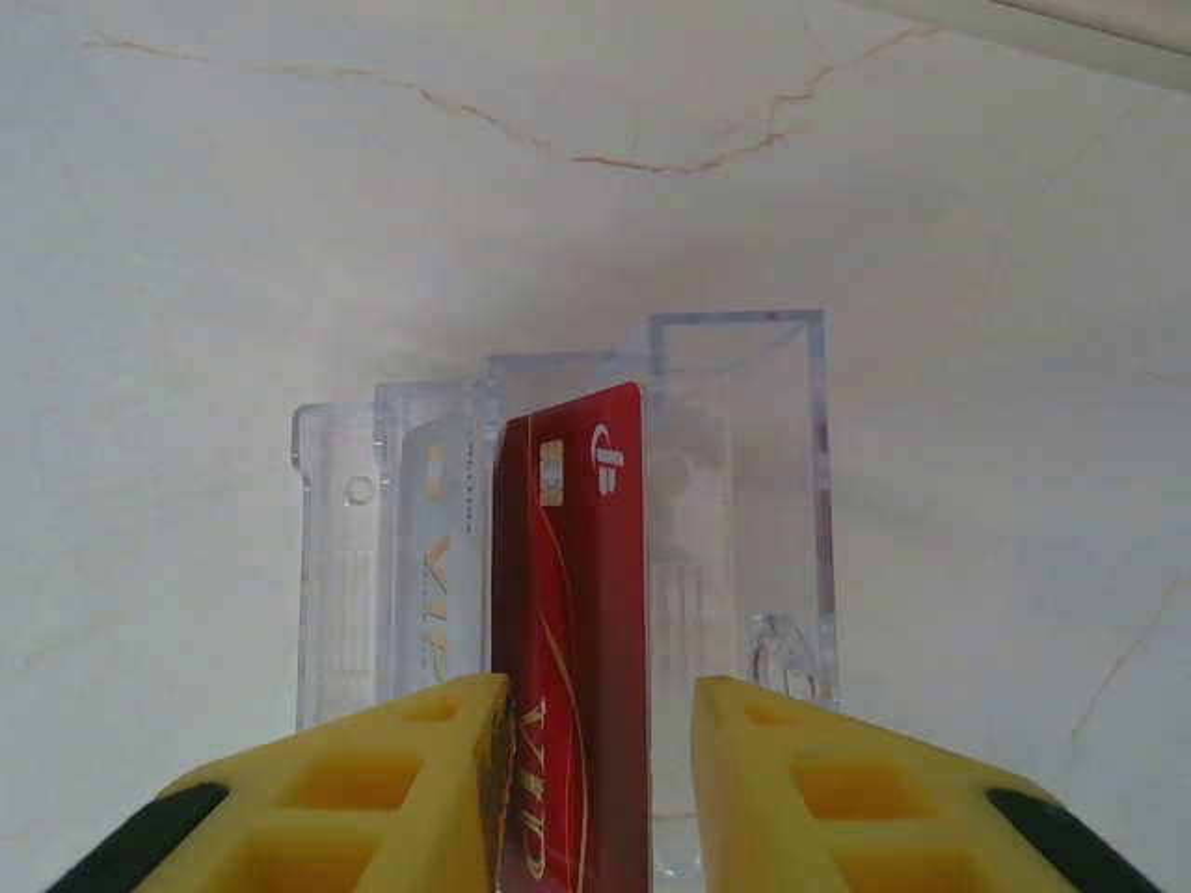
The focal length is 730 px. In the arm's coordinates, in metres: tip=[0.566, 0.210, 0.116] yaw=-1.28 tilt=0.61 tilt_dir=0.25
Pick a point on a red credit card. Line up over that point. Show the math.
Red credit card: pixel (572, 614)
Where the gripper would land: (600, 696)
Gap right in the image: about -0.004 m
Gap up in the image: about 0.010 m
Image right, in the arm's axes = (cos(yaw), sin(yaw)) = (cos(-1.28), sin(-1.28)) = (0.287, -0.958)
Image up, in the arm's axes = (-sin(yaw), cos(yaw)) = (0.958, 0.287)
Move = gap right * image right + gap up * image up = -0.004 * (0.287, -0.958) + 0.010 * (0.958, 0.287) = (0.008, 0.007) m
New position = tip + move = (0.566, 0.210) + (0.008, 0.007) = (0.574, 0.217) m
Distance to move = sqrt(0.008^2 + 0.007^2) = 0.011 m
Lined up already (within 0.02 m)? 0.011 < 0.02, so yes
